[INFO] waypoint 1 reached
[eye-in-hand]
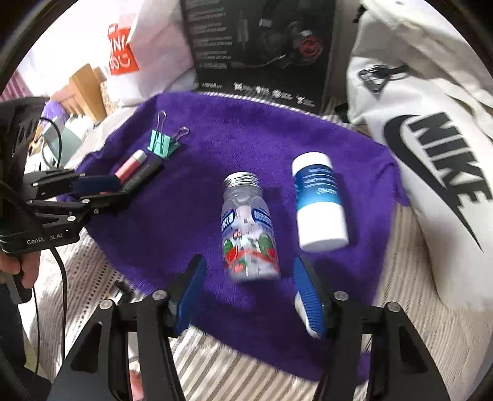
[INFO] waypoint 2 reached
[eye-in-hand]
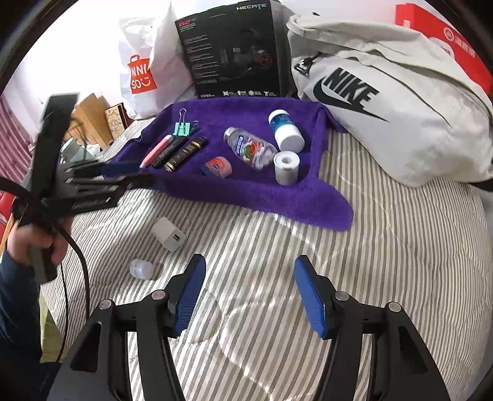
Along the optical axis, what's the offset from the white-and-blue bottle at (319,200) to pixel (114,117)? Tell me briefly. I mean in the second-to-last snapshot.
Looks like 6.7 inches.
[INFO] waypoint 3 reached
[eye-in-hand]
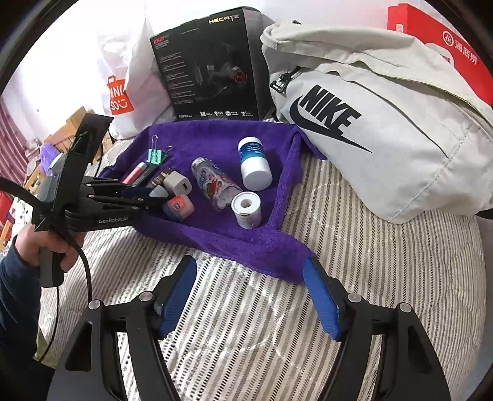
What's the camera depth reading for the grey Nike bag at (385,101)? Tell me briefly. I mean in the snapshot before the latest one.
That's 6.2 inches.
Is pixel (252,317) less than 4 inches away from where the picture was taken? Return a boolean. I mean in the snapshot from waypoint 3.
false
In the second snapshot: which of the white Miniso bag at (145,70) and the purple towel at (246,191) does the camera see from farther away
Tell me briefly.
The farther one is the white Miniso bag.
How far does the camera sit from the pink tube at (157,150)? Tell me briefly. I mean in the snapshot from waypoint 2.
Its depth is about 11.9 inches.
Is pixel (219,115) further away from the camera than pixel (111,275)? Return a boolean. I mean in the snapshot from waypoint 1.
true
